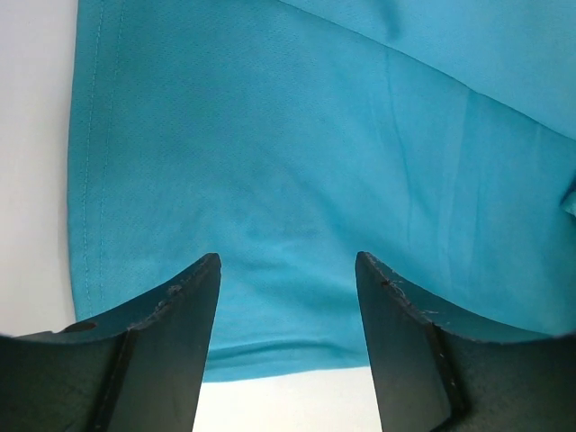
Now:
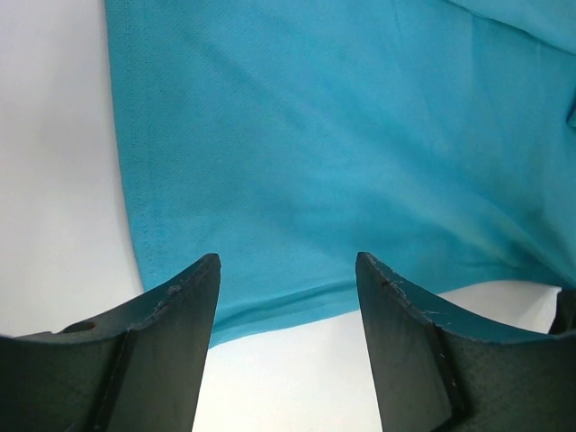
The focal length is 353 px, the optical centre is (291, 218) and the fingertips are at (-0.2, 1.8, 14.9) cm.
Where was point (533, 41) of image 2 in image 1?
[533, 123]
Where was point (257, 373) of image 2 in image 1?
out of view
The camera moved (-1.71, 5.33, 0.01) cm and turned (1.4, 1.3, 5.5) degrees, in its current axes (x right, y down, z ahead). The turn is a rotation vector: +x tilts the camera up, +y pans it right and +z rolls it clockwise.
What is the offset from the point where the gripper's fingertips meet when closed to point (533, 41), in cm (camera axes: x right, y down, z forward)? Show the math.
Same point in image 1: (533, 123)
Lens distortion: small
With the camera's turn undone = (533, 123) rotated by (-1.4, -1.3, -5.5) degrees = (510, 112)
Parallax in y = 112 - 41 = 71 px
Pixels from centre = 112 - 218 = -106 px
Depth = (focal length * move down - pixels from centre * move ahead) / parallax = (353 * 5.33 - (-106) * 0.01) / 71 = (1881.49 - (-1.06)) / 71 = 1882.55 / 71 = 26.5 cm
Right of the camera: about 18.4 cm
Down from the camera: about -13.5 cm
Offset = (right, down, depth) - fingertips = (18.4, -13.5, 26.5) - (-0.2, 1.8, 14.9) = (18.6, -15.3, 11.6) cm
If I closed now, would that point be between the fingertips? no
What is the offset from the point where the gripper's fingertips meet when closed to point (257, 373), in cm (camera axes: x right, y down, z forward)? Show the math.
Same point in image 1: out of view, so can't triangulate
Estimated depth: about 25.0 cm
Right of the camera = (x - centre x) * depth / focal length = (257 - 291) * 25.0 / 353 = -2.4 cm
Down from the camera = (y - centre y) * depth / focal length = (373 - 218) * 25.0 / 353 = 11.0 cm
Offset = (right, down, depth) - fingertips = (-2.4, 11.0, 25.0) - (-0.2, 1.8, 14.9) = (-2.2, 9.2, 10.1) cm
If I closed now, would that point be between the fingertips? no
